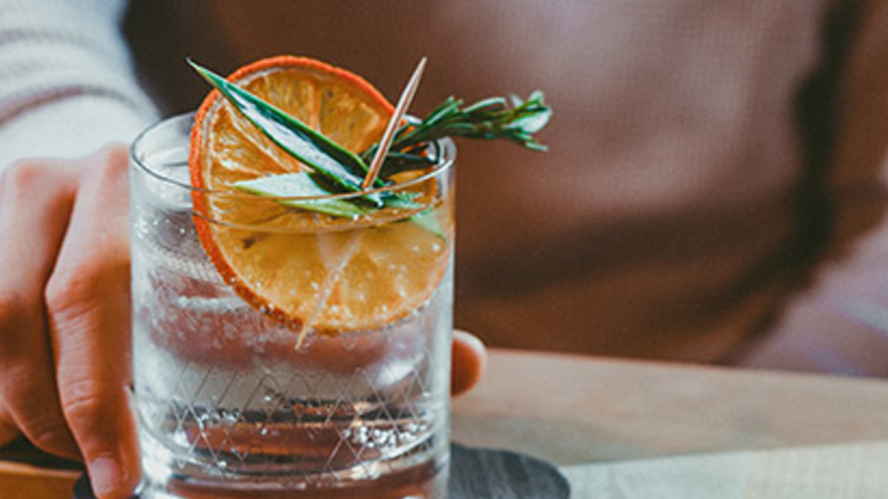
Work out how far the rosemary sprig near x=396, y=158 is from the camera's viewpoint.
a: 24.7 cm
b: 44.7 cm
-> b: 44.7 cm
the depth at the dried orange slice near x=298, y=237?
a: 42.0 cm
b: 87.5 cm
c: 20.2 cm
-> a: 42.0 cm
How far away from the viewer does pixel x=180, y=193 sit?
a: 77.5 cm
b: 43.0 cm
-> b: 43.0 cm
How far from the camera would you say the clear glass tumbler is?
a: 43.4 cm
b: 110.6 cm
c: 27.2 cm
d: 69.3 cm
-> a: 43.4 cm
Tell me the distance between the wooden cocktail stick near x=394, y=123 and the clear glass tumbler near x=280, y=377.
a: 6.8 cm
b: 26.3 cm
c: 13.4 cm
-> a: 6.8 cm
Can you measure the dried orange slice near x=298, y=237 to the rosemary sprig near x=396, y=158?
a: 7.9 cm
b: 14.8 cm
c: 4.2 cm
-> c: 4.2 cm
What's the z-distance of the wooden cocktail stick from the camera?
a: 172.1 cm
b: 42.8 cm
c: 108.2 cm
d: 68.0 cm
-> b: 42.8 cm
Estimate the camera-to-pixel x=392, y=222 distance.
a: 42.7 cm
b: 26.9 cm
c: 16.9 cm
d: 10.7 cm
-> a: 42.7 cm
